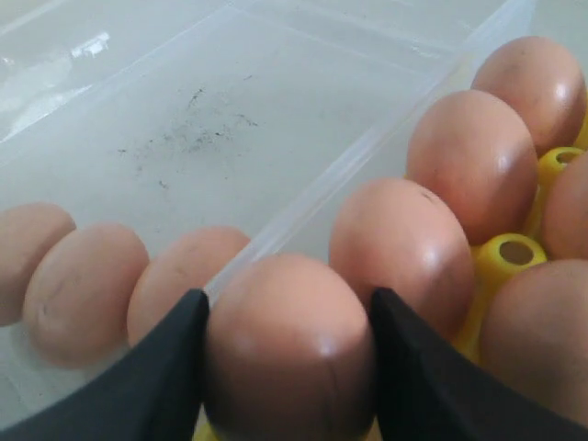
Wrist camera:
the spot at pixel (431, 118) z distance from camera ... 0.16 meters.
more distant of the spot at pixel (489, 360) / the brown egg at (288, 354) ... The spot at pixel (489, 360).
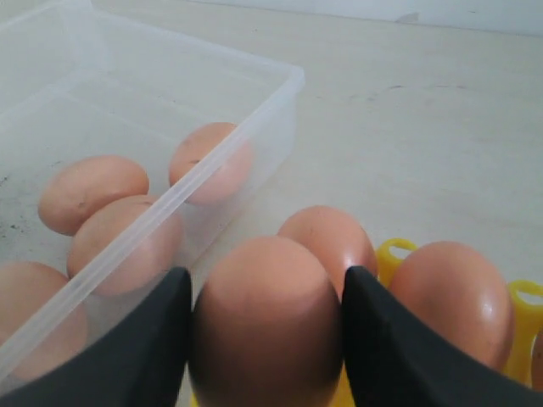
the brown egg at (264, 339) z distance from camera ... 0.09 meters.
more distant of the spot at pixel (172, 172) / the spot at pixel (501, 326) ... The spot at pixel (172, 172).
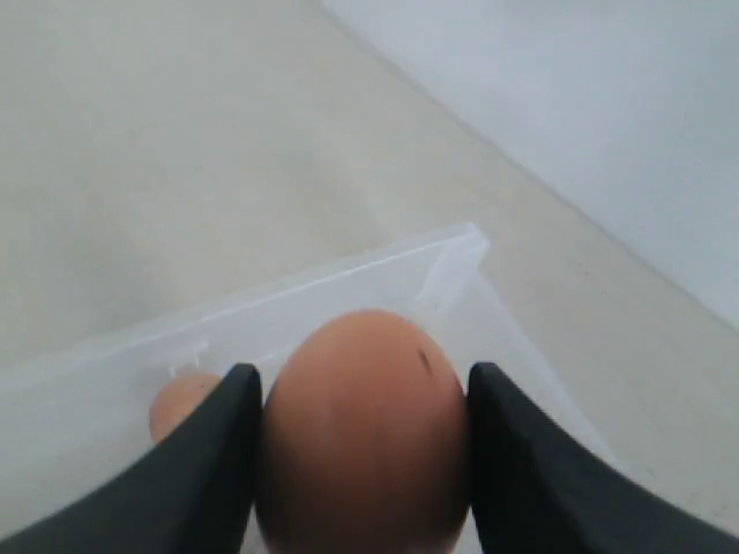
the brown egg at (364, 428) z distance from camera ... 0.09 meters.
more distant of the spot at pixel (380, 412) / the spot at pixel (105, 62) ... The spot at pixel (105, 62).
